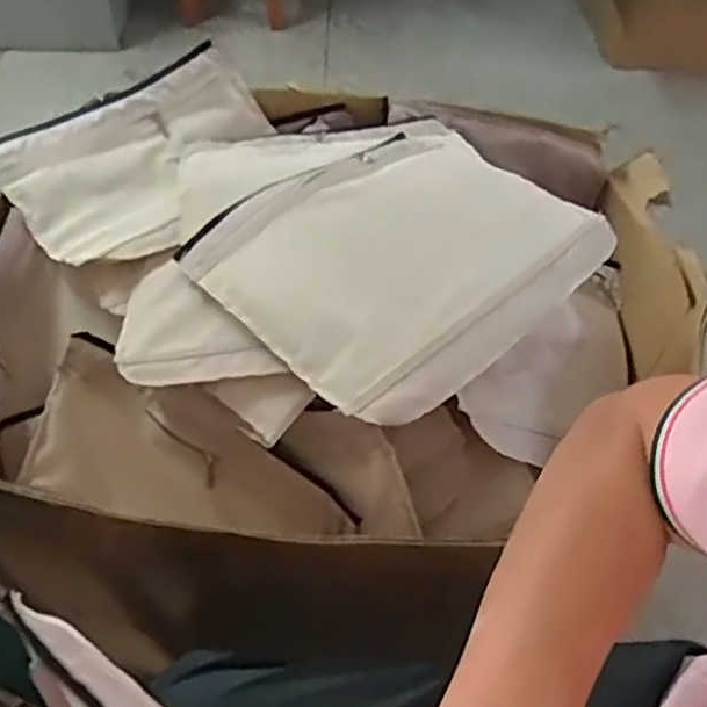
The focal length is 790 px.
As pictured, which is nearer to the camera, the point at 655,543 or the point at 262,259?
the point at 655,543

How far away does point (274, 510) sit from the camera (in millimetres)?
644

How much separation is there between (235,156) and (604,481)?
54.4 cm

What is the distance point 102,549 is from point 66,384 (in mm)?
140

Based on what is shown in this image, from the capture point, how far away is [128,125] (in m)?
0.835

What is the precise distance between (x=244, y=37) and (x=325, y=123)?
1120 mm

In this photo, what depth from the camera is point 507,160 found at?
2.859ft

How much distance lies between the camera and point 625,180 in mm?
848

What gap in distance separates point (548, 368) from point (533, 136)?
1.086 feet

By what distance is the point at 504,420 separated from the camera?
623mm

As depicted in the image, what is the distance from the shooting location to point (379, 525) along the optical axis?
0.610m

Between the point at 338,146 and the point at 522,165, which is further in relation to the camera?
the point at 522,165

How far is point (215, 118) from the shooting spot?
33.89 inches

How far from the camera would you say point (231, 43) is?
184.2cm

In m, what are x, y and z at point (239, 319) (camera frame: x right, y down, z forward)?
(-0.087, -0.026, 0.607)

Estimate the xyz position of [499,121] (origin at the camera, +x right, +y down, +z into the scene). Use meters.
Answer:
(0.161, -0.255, 0.855)

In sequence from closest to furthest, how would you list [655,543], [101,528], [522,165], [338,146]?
1. [655,543]
2. [101,528]
3. [338,146]
4. [522,165]

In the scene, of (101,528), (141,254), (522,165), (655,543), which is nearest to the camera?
(655,543)

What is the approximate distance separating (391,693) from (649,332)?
1.799 ft

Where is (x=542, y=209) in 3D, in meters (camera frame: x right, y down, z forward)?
(0.161, -0.122, 0.662)

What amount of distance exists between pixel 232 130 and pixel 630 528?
666 mm

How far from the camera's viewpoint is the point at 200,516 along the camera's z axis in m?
0.657

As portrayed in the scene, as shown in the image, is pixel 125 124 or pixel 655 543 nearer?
pixel 655 543
